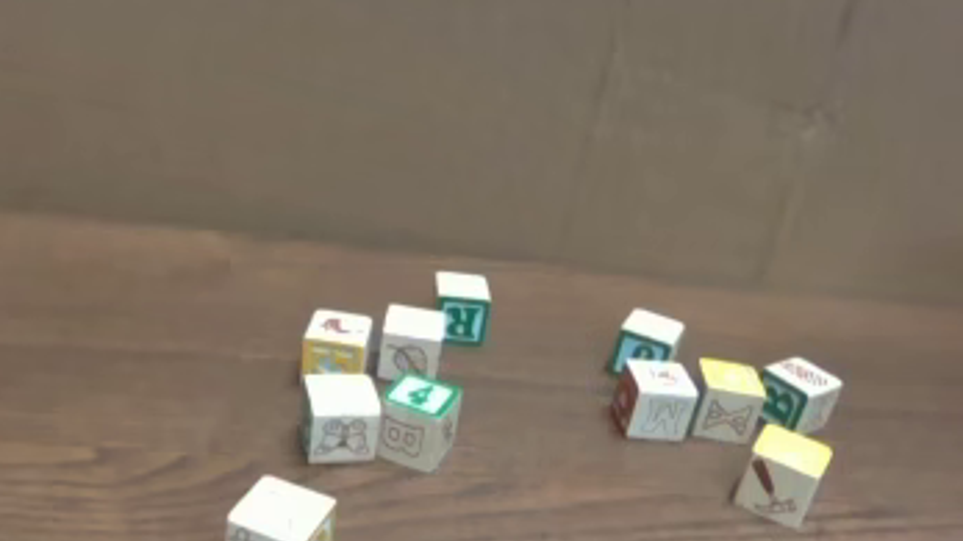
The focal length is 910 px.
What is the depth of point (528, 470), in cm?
42.0
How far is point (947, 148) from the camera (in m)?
0.606
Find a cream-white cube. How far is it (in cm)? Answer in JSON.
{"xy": [281, 517], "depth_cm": 32.2}
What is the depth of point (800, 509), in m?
0.401
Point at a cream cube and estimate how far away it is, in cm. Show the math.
Pixel: (786, 467)
Edge pixels: (766, 518), (799, 435)
Apparent size = sqrt((799 - 766)^2 + (518 - 435)^2) = 89 px
True size ≈ 4.0 cm
Depth = focal length * true size / apparent size = 910 * 4.0 / 89 = 40.9 cm
